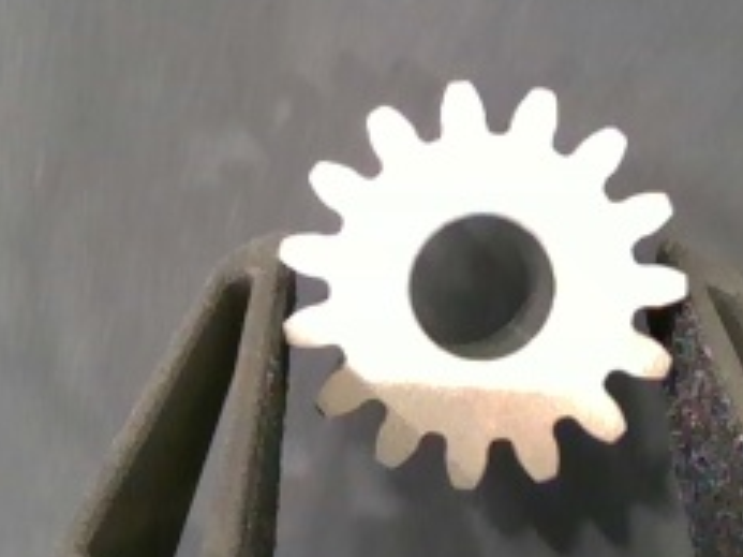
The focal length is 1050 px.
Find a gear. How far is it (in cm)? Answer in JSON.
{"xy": [487, 387], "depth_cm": 10.4}
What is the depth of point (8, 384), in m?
0.158
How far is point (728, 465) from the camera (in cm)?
9.5
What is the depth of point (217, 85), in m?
0.158
